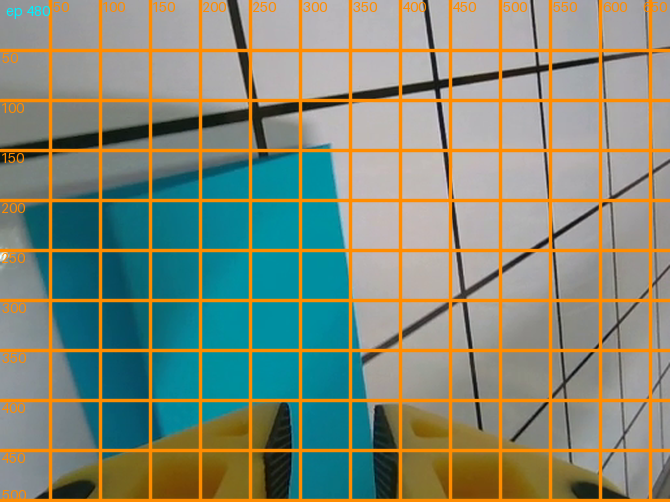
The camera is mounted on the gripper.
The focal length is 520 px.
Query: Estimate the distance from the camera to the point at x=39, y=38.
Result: 11.9 centimetres
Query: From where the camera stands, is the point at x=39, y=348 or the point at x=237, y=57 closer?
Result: The point at x=39, y=348
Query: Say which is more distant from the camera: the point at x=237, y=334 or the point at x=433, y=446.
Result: The point at x=237, y=334
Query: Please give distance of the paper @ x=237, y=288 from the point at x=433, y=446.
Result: 7.3 centimetres
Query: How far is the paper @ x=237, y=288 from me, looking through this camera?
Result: 13.2 centimetres
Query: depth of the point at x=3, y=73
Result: 11.5 centimetres
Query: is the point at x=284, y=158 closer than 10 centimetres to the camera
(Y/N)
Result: N
